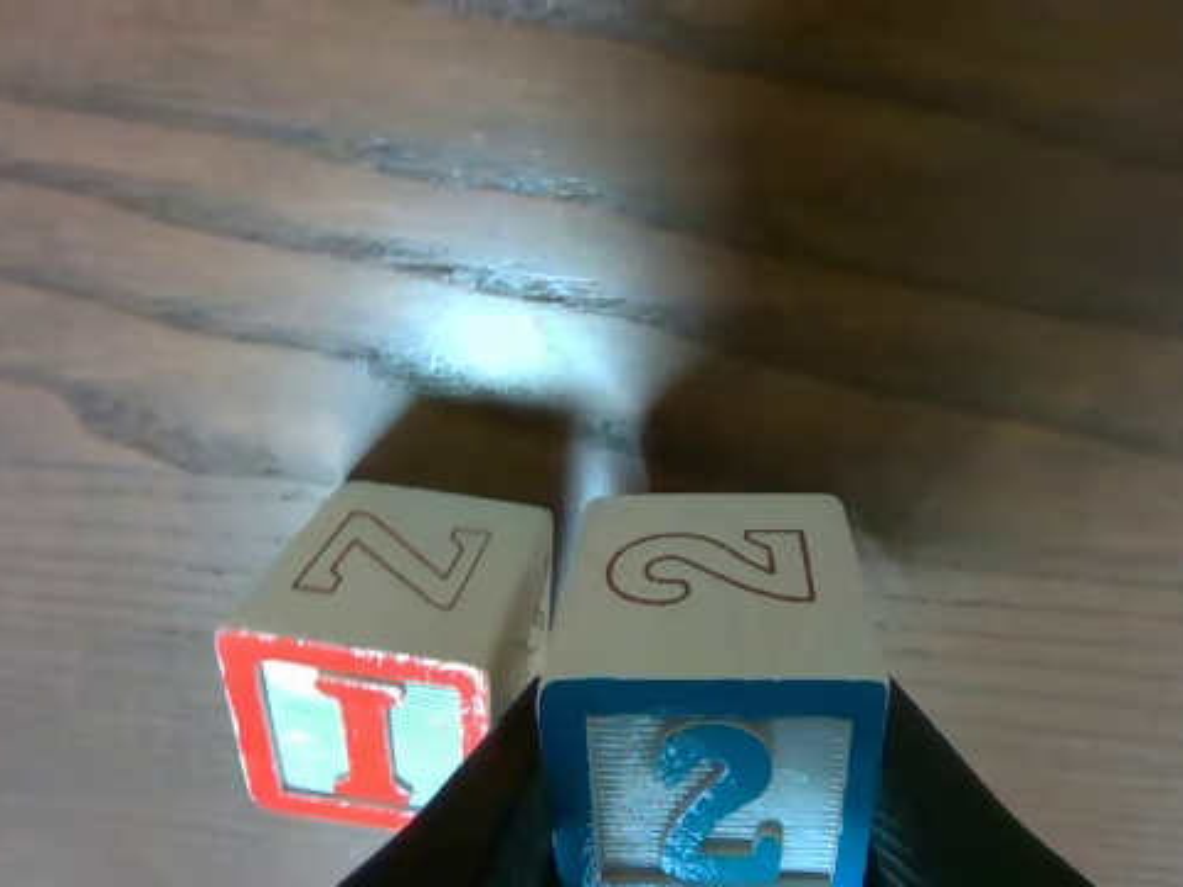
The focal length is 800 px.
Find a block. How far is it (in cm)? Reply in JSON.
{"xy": [713, 681], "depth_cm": 6.8}
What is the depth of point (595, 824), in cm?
7.4
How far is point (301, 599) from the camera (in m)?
0.088
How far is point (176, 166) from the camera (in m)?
0.091
